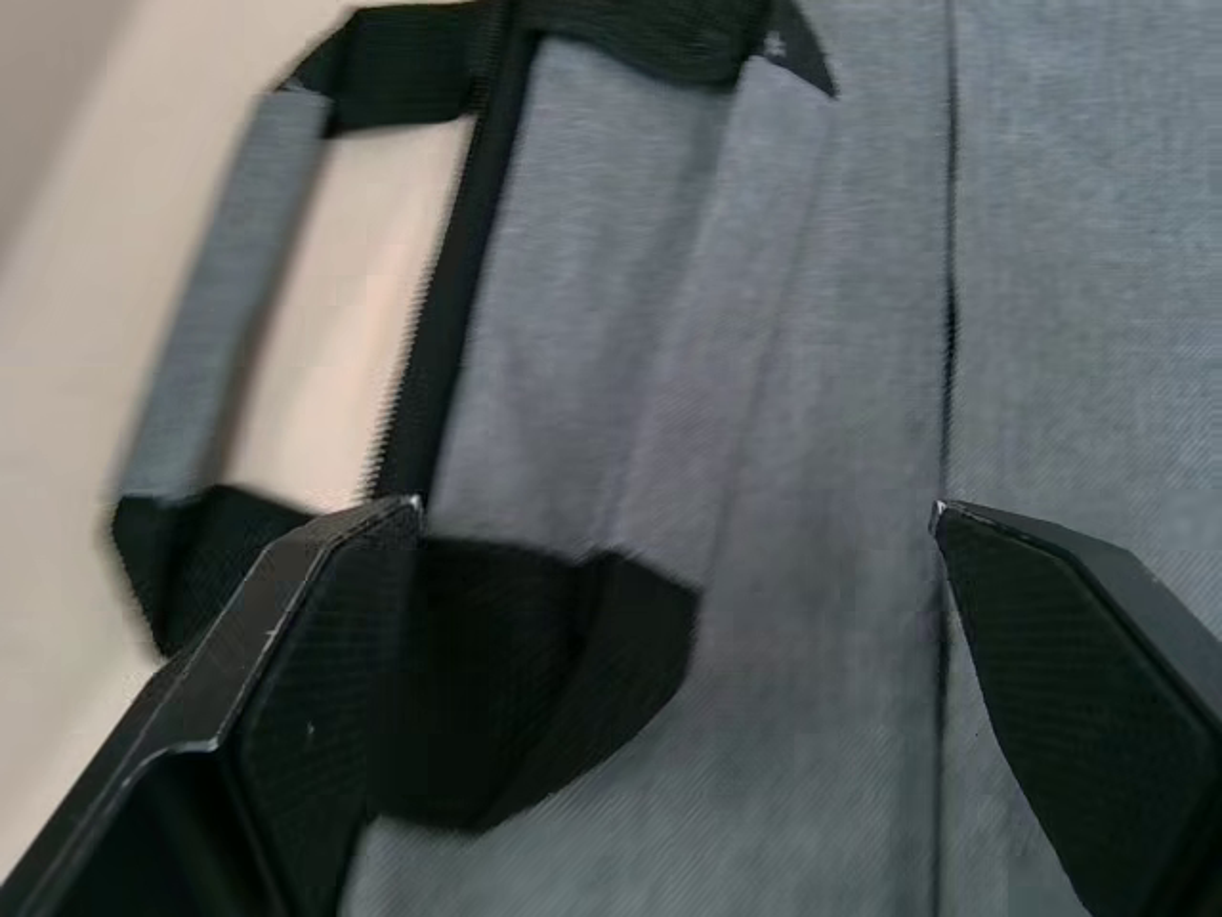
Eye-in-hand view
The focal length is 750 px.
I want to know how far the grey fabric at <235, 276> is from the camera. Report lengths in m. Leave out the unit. 0.151
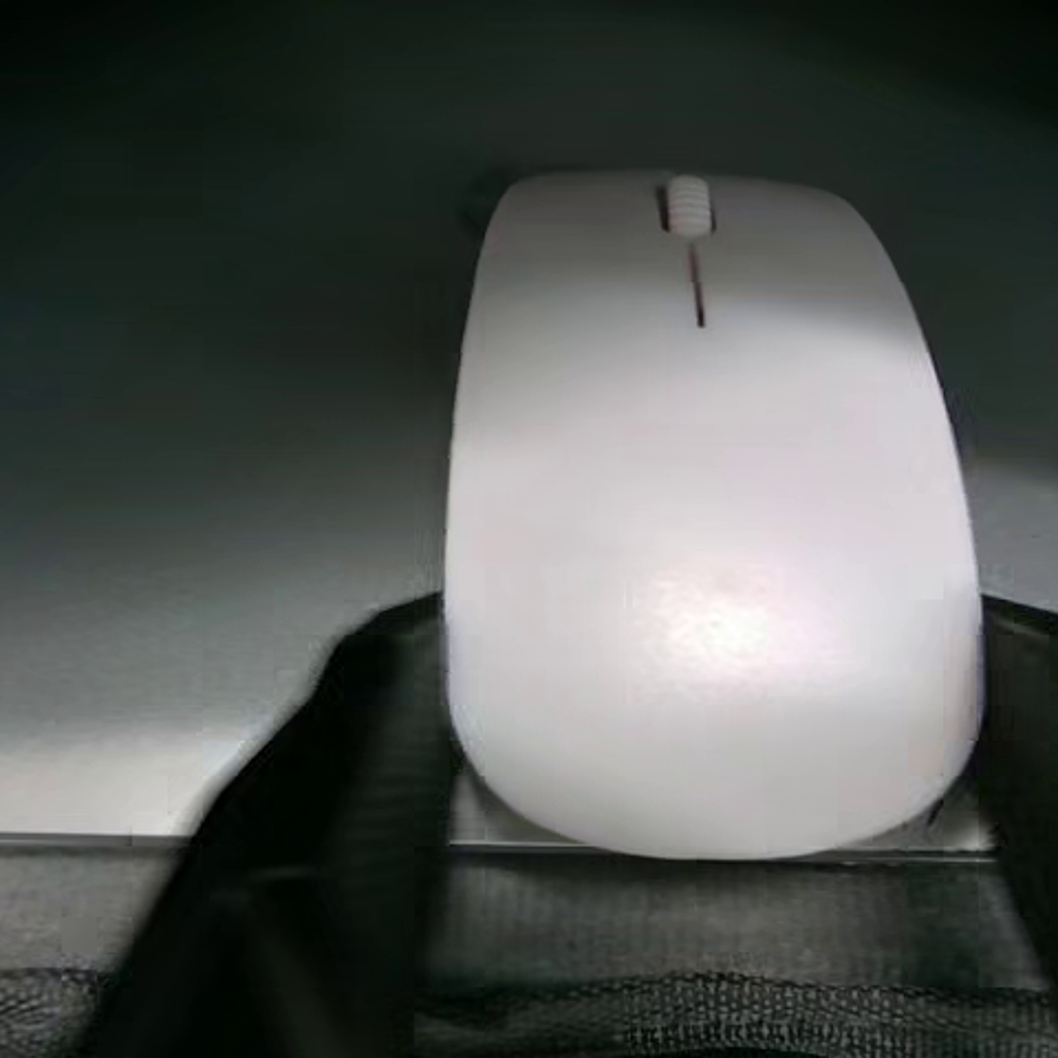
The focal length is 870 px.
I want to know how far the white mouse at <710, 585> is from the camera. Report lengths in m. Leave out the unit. 0.073
